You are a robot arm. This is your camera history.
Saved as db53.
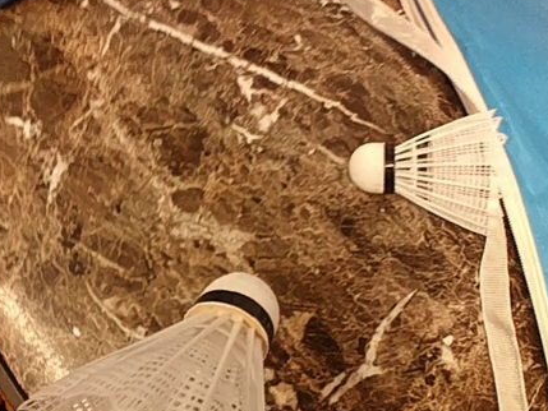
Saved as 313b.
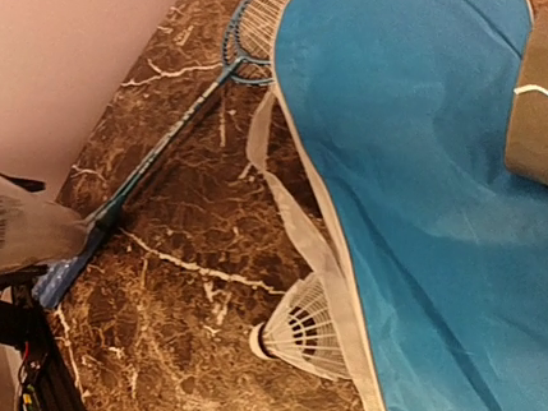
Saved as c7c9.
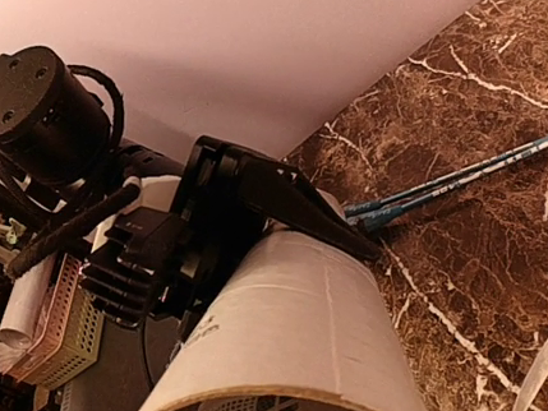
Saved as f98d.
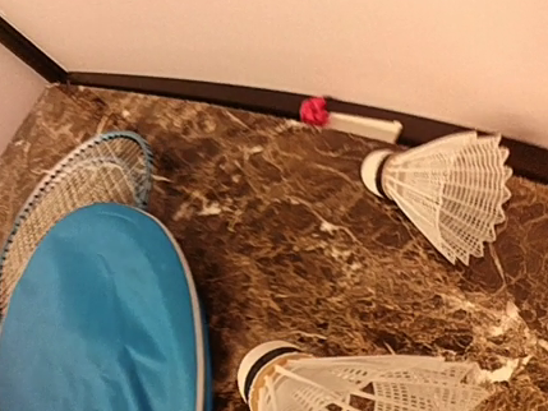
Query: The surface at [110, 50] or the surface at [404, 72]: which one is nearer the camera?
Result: It looks like the surface at [404, 72] is nearer.
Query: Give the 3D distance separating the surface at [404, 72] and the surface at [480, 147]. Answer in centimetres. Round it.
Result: That's roughly 8cm.
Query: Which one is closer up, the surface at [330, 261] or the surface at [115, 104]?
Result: It's the surface at [330, 261].
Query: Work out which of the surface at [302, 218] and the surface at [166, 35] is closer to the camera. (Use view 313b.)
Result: That's the surface at [302, 218].
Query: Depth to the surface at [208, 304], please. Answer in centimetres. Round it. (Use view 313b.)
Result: I'd estimate 36cm.
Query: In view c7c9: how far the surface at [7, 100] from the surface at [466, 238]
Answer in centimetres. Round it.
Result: Just about 37cm.
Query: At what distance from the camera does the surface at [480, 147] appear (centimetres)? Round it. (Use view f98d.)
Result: It's roughly 20cm from the lens.
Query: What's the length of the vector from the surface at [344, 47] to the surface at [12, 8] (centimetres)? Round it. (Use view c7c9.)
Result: Best guess: 50cm.
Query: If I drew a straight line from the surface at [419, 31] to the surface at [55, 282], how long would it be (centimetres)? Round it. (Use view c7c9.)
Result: I'd say 77cm.
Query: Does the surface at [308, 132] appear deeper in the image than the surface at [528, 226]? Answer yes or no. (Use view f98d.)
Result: yes
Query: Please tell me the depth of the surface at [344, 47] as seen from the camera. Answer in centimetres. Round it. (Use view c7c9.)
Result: Its depth is about 63cm.
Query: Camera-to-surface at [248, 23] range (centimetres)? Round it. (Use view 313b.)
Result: About 49cm from the camera.
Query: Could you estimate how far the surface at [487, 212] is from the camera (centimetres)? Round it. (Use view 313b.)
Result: Looks like 22cm.
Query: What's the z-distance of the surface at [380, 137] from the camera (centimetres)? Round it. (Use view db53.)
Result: Roughly 25cm from the viewpoint.
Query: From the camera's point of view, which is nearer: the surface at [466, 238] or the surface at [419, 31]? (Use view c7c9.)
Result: That would be the surface at [466, 238].
